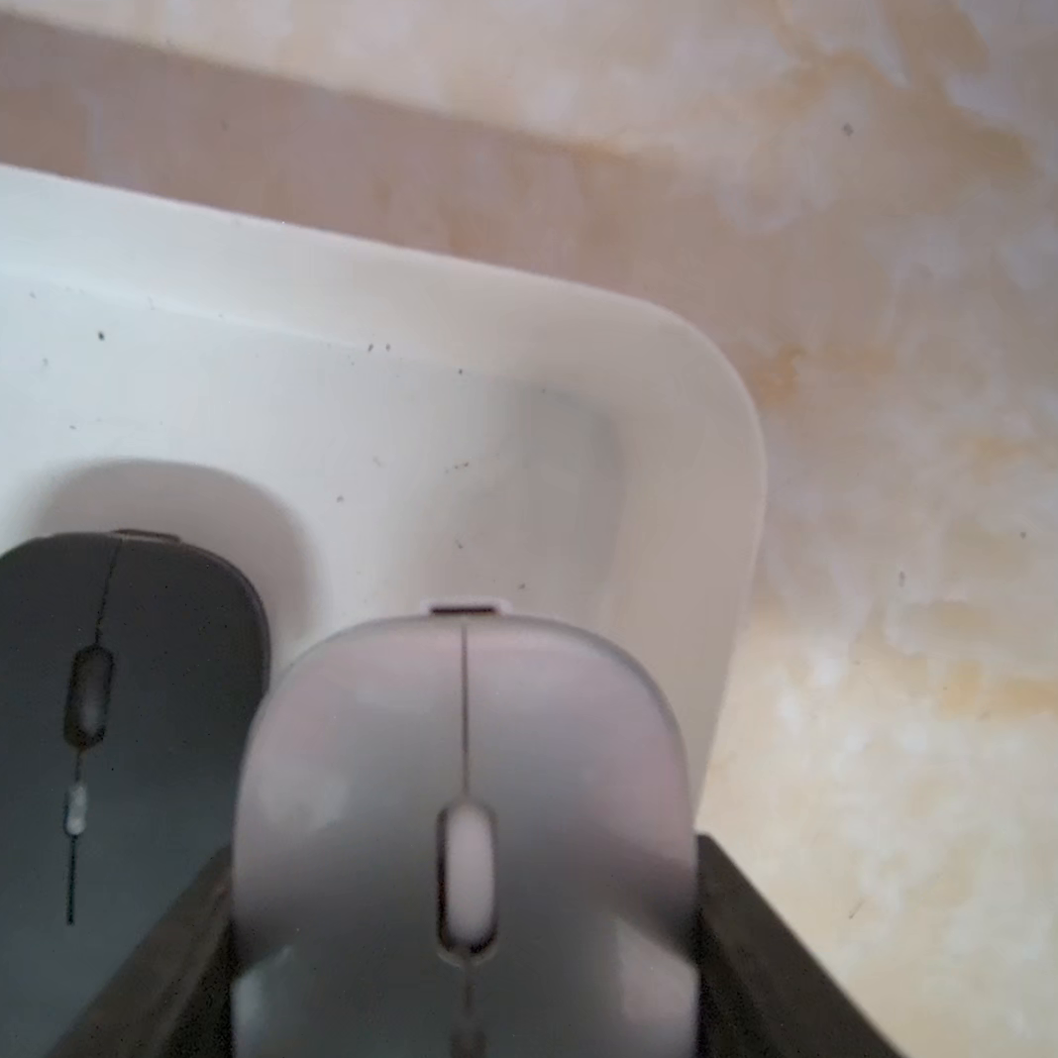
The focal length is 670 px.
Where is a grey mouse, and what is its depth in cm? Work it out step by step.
Location: (395, 889)
Edges: (233, 864), (694, 864)
Size in pixels = 694 − 233 = 461 px
Real size ≈ 5.0 cm
Distance from the camera = focal length × real size ÷ size in pixels = 670 × 5.0 ÷ 461 = 7.3 cm
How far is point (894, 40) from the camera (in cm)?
14.0
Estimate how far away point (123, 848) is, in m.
0.120
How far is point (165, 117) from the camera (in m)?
0.134
